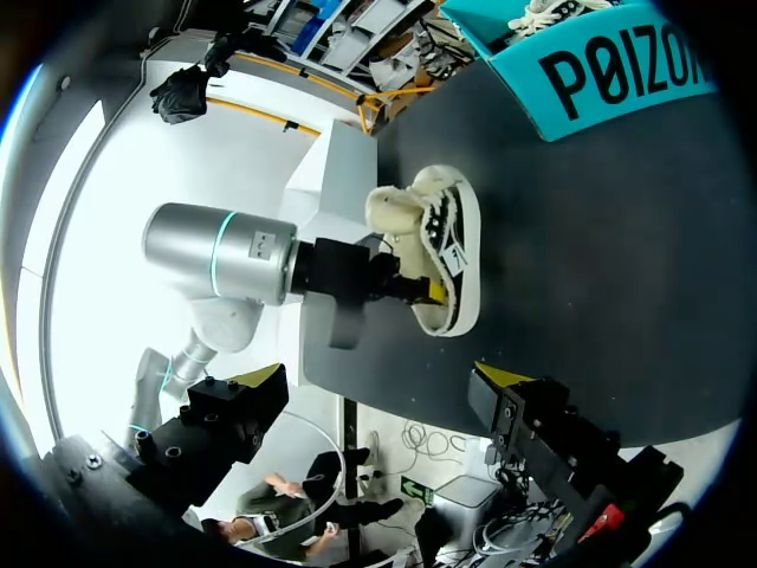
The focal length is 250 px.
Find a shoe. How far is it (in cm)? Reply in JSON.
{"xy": [429, 221], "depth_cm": 28.6}
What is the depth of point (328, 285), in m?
0.248
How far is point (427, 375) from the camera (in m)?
0.359
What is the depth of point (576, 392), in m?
0.184
